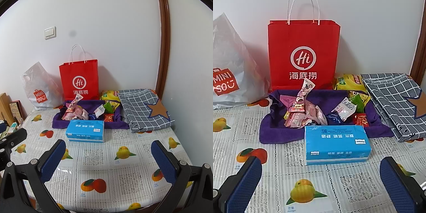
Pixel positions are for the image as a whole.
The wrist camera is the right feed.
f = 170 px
what is distance of the blue tissue pack located at 336,148 to the camera
=> 15.0 inches.
Please estimate the real-world length of the blue tissue pack located at 336,148, taking its longest visible dimension.
=> 6.0 inches.
I'm curious how wide the blue tissue pack located at 336,148 is.
=> 3.7 inches.
